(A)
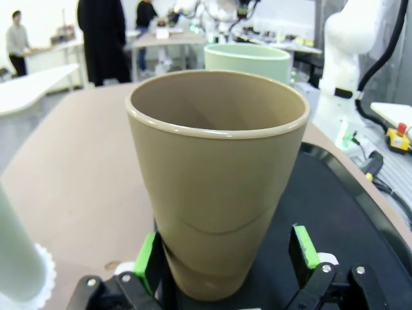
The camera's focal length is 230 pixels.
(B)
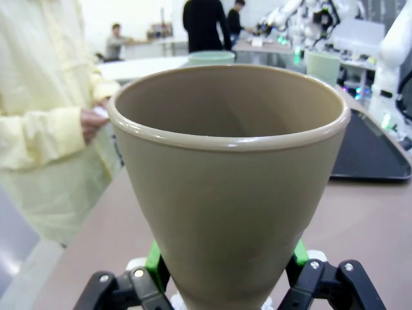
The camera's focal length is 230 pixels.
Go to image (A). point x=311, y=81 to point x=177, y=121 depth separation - 75 inches
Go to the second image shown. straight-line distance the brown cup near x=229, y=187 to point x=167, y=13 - 173 inches
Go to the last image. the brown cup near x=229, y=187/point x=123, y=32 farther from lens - point x=123, y=32
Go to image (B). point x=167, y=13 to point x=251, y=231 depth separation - 137 inches
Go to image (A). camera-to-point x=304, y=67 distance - 116 inches
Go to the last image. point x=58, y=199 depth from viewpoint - 20 inches
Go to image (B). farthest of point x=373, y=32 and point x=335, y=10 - point x=373, y=32
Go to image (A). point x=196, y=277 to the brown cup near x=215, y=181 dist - 4 inches
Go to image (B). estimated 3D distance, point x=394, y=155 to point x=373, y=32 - 82 inches
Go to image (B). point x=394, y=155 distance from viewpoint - 15 inches
